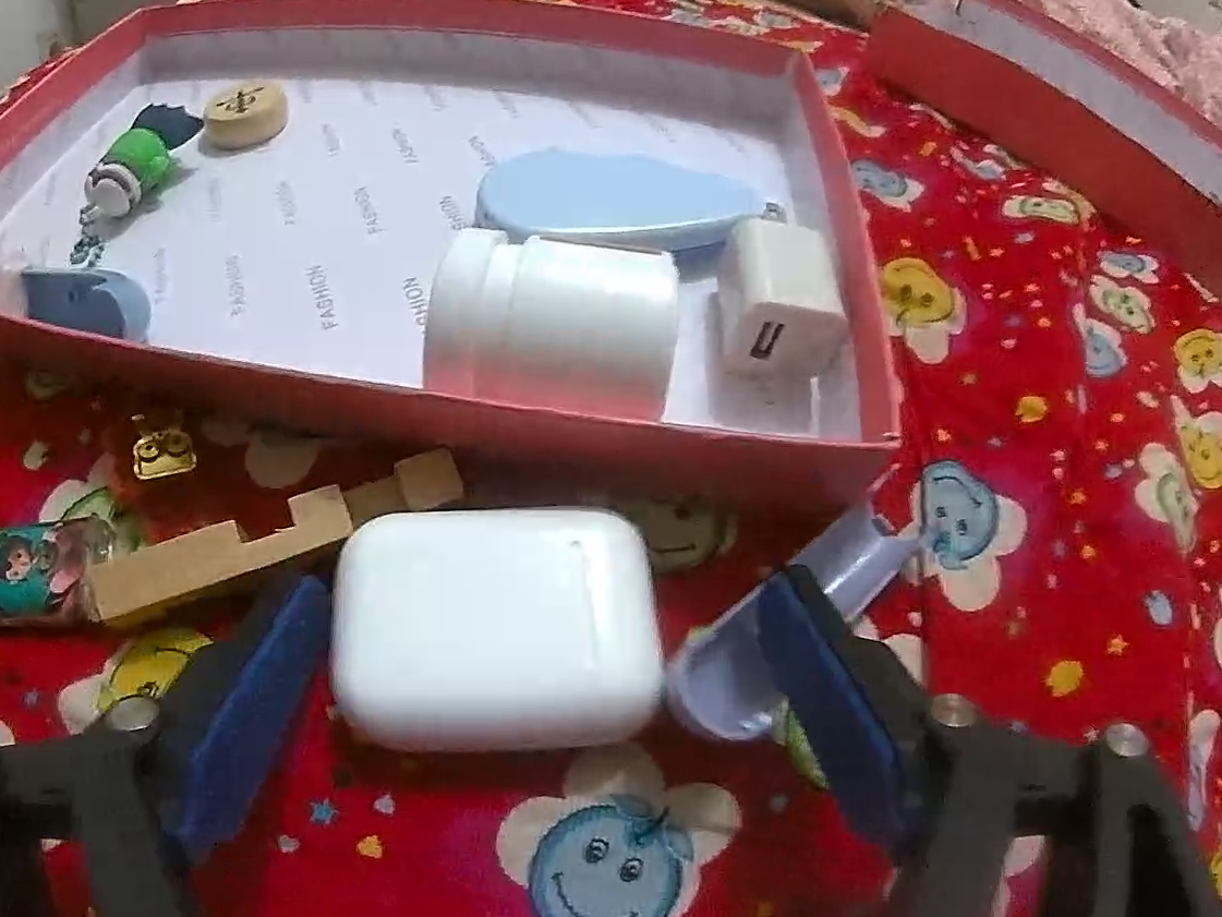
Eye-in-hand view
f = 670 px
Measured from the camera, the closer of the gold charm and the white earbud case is the white earbud case.
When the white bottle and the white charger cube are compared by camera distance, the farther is the white charger cube.
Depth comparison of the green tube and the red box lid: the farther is the red box lid.
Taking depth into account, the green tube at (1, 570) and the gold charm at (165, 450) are 2 inches apart.
